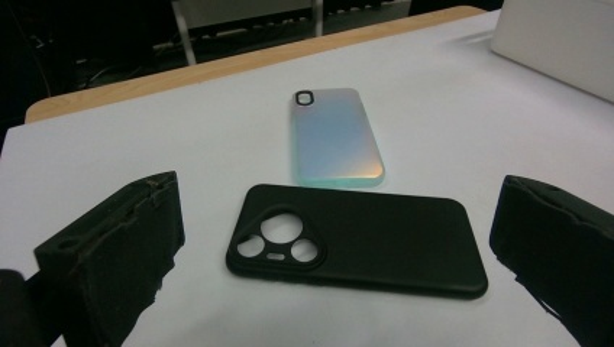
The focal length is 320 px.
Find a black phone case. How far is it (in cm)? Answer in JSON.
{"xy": [393, 242], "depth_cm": 20.8}
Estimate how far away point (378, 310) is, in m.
0.19
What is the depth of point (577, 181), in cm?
26.3
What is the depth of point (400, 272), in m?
0.19
